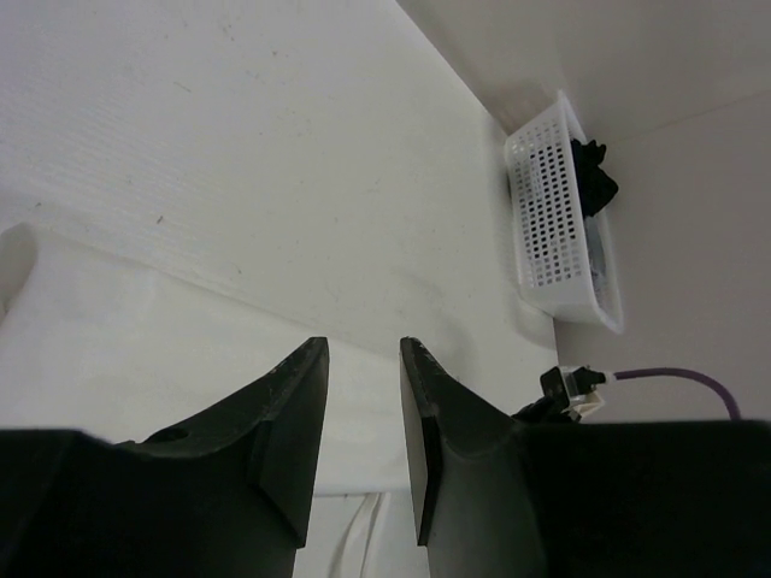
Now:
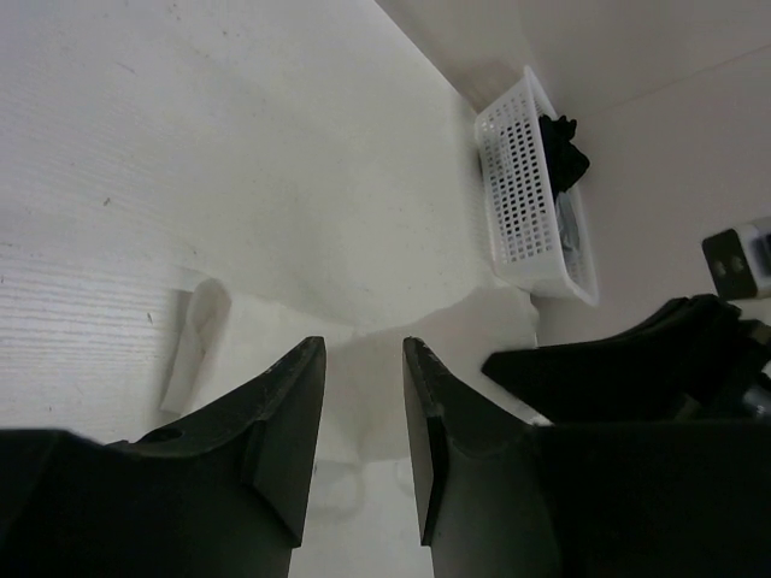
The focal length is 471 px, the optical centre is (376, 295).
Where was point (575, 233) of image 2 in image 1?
[601, 258]
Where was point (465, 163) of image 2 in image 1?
[495, 185]
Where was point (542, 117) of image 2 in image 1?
[573, 141]
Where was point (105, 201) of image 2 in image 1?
[158, 219]
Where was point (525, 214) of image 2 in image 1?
[554, 239]
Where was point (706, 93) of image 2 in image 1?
[741, 123]
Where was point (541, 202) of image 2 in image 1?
[571, 228]
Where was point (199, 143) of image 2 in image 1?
[247, 163]
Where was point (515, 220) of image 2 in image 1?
[543, 244]
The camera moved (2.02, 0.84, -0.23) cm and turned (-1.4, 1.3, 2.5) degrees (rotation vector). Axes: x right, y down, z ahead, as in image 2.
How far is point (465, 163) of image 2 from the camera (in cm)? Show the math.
In image 1: (495, 185)
Lens distortion: small
Without the rotation = (495, 185) rotated by (1.4, -1.3, -2.5) degrees = (479, 169)
Disparity in x = 479 - 465 = 14 px
Pixels from centre = 479 - 376 = 103 px
Depth = (focal length * move right - pixels from centre * move ahead) / disparity = (471 * 2.02 - 103 * (-0.23)) / 14 = (951.42 - (-23.69)) / 14 = 975.11 / 14 = 69.7 cm
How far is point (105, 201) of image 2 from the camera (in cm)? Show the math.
In image 1: (158, 219)
Lens distortion: small
Without the rotation = (158, 219) rotated by (1.4, -1.3, -2.5) degrees = (141, 216)
Disparity in x = 141 - 105 = 36 px
Pixels from centre = 141 - 376 = -235 px
Depth = (focal length * move right - pixels from centre * move ahead) / disparity = (471 * 2.02 - (-235) * (-0.23)) / 36 = (951.42 - 54.05) / 36 = 897.37 / 36 = 24.9 cm
